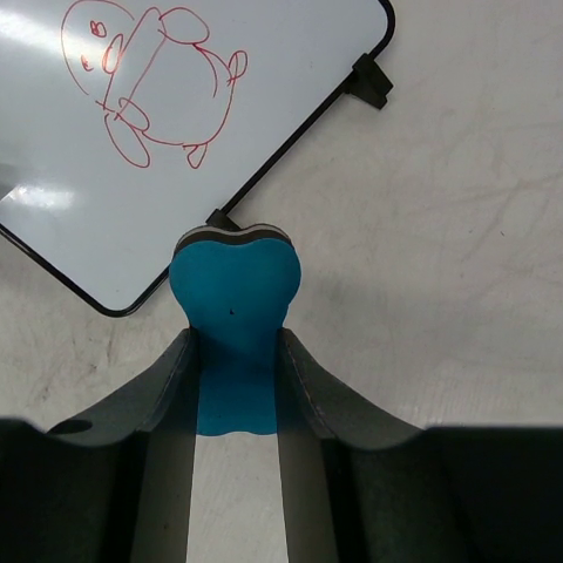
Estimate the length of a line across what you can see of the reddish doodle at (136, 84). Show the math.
Actual span ≈ 10.8 cm
Edge pixels: (73, 79), (234, 93)
Span in pixels = √((234 − 73)² + (93 − 79)²) = 162 px
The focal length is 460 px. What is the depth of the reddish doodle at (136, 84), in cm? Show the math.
Distance from the camera = focal length × actual span ÷ span in pixels = 460 × 10.8 ÷ 162 = 30.7 cm
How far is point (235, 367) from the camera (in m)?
0.15
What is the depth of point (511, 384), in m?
0.28
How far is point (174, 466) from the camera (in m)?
0.08
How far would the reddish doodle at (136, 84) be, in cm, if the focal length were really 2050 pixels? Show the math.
Distance from the camera = focal length × actual span ÷ span in pixels = 2050 × 10.8 ÷ 162 = 136.7 cm
